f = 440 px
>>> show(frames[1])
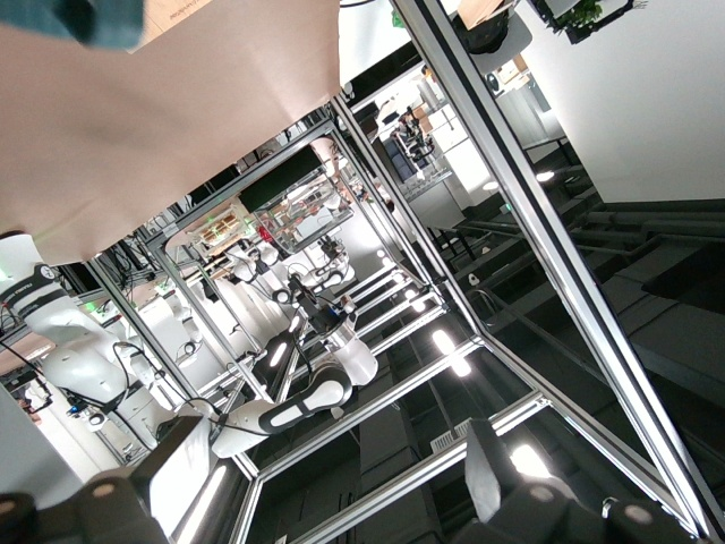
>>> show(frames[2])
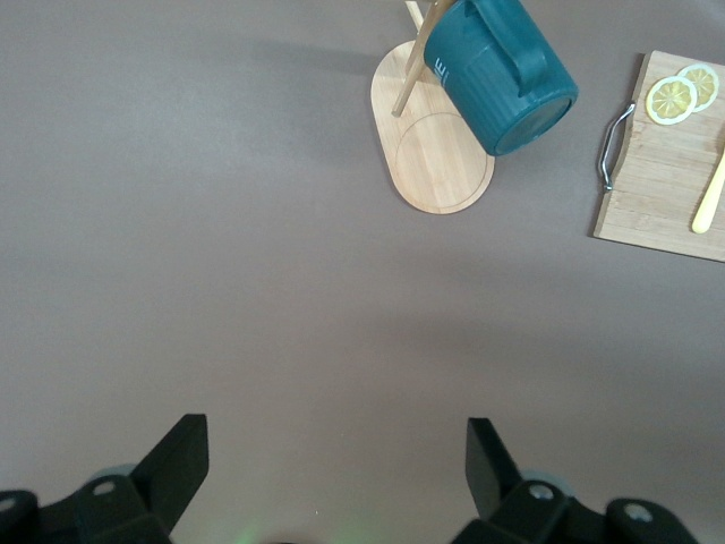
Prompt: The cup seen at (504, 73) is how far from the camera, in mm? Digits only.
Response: 303

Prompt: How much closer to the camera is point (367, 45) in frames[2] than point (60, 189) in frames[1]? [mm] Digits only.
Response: 452

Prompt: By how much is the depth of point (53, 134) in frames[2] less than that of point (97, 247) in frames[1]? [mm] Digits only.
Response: 1082

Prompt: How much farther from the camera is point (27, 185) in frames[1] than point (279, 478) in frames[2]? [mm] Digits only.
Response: 218

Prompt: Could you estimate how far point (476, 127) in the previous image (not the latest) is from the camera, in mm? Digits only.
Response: 557

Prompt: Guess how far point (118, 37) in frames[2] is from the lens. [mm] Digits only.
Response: 541

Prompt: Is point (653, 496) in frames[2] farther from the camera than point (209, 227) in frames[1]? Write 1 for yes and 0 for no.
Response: 0

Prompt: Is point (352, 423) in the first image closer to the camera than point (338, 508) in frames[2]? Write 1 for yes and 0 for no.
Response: 0

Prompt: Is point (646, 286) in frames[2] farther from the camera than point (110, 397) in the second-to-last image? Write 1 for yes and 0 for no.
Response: 0

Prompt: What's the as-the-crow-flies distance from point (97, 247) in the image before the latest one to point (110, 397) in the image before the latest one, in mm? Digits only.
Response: 789

